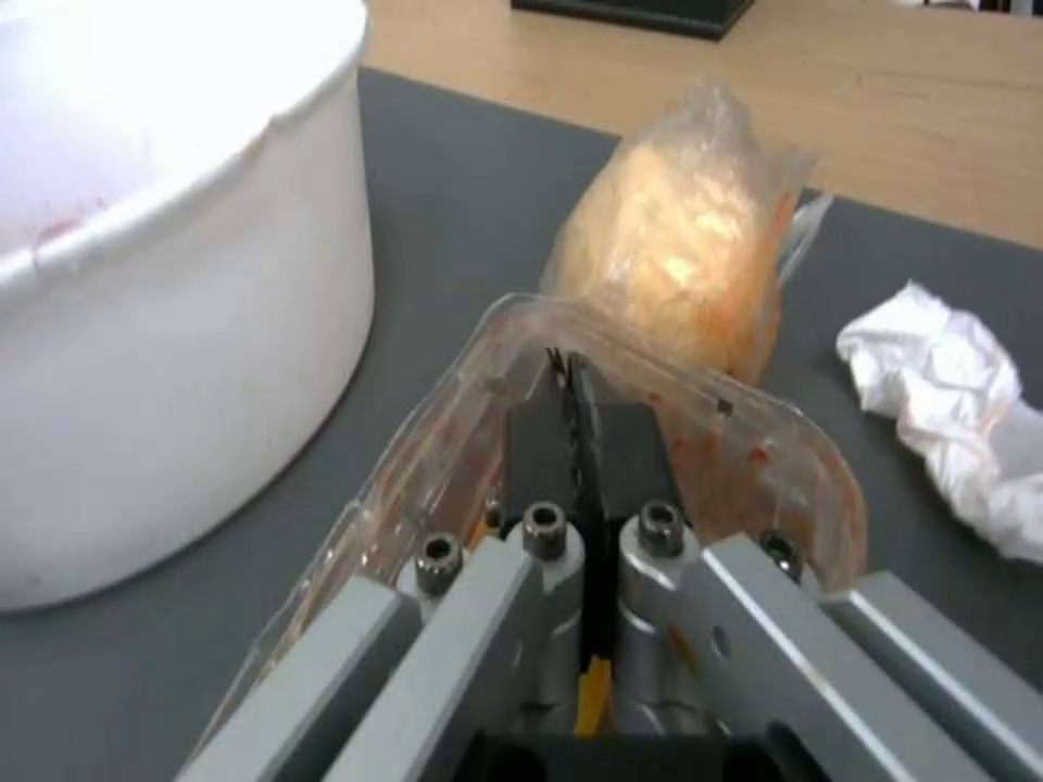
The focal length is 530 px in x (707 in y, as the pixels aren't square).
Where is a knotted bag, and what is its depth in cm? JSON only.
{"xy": [679, 234], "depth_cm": 16.5}
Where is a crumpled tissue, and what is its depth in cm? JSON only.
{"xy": [950, 386], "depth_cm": 16.4}
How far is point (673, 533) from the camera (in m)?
0.09
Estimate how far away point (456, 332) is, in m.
0.23
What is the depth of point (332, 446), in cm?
20.1
